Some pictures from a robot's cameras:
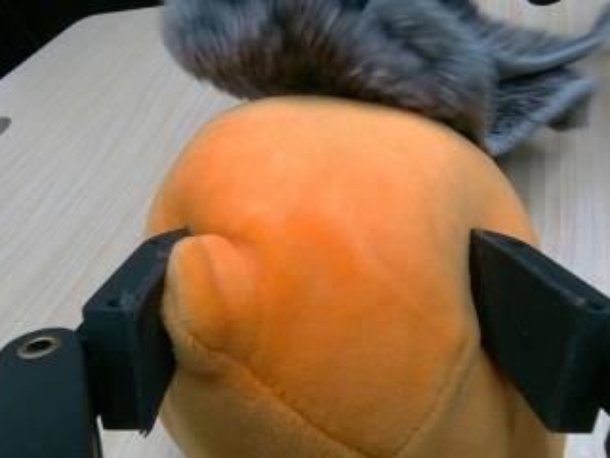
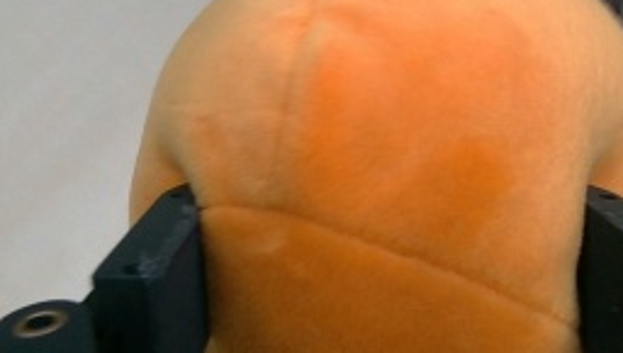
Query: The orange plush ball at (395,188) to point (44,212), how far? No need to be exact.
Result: about 0.17 m
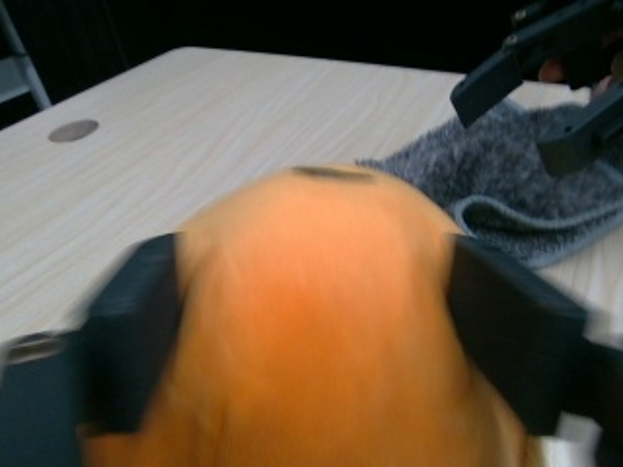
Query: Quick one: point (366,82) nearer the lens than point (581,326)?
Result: no
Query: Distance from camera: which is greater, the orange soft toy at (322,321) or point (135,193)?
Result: point (135,193)
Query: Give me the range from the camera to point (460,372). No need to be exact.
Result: about 0.09 m
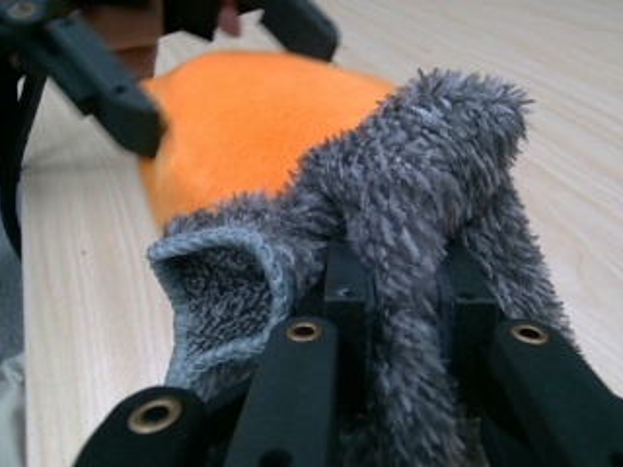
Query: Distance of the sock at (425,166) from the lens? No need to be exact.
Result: about 0.08 m
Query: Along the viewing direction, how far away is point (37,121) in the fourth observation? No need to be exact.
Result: about 0.38 m
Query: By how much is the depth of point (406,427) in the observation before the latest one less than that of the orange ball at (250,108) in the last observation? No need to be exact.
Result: 0.04 m
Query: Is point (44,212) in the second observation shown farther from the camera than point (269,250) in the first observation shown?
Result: yes
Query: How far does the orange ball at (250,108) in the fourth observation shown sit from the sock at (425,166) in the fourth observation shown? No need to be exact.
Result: about 0.06 m
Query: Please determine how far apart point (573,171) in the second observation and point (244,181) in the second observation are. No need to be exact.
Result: about 0.05 m
